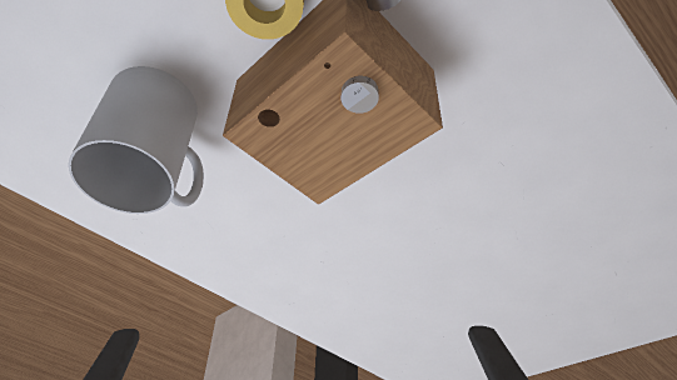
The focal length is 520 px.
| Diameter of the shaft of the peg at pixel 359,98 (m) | 0.027 m |
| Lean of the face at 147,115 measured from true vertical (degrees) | 1 degree |
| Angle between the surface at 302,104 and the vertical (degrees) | 90 degrees |
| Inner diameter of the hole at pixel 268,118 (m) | 0.017 m |
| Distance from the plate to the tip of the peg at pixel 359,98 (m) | 0.008 m |
